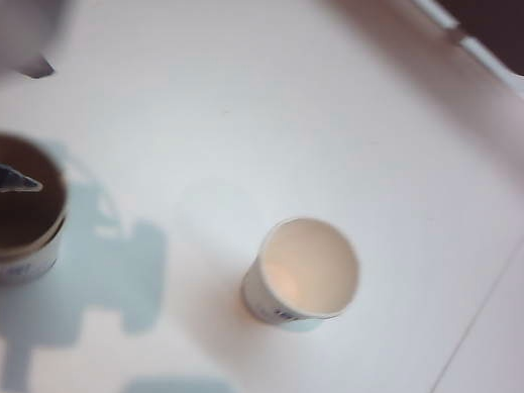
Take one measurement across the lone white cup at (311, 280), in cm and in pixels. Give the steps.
True size ≈ 7.2 cm
Edges: (258, 252), (350, 302)
Apparent size = sqrt((350 - 258)^2 + (302 - 252)^2) = 105 px
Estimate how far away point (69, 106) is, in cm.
40.7
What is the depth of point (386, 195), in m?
0.456
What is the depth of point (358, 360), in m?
0.393
